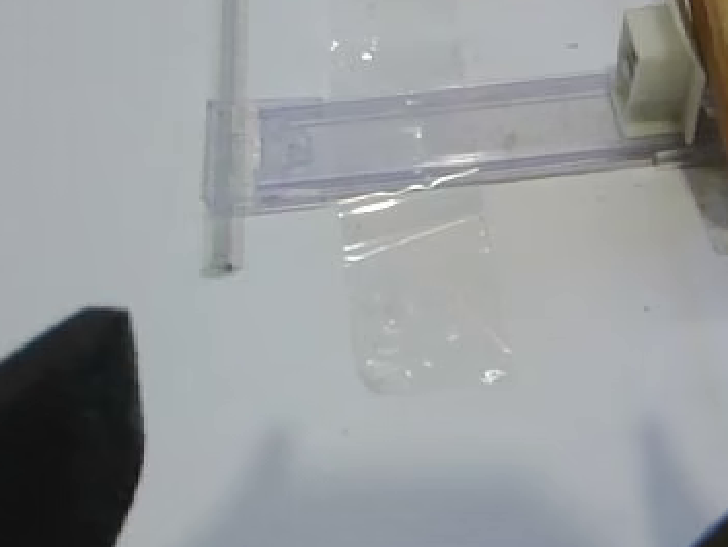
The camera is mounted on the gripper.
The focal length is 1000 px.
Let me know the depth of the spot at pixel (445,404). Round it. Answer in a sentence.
From the viewpoint of this photo, the spot at pixel (445,404) is 29 cm away.

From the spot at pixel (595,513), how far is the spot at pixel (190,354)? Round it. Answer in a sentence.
distance from the spot at pixel (595,513) to the spot at pixel (190,354) is roughly 12 cm

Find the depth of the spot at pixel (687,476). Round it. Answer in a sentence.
The camera sees the spot at pixel (687,476) at a depth of 27 cm.

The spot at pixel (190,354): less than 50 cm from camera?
Yes

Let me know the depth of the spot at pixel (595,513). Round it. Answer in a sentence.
The spot at pixel (595,513) sits 27 cm from the camera.

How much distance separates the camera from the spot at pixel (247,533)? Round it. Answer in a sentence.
The depth at the spot at pixel (247,533) is 28 cm.

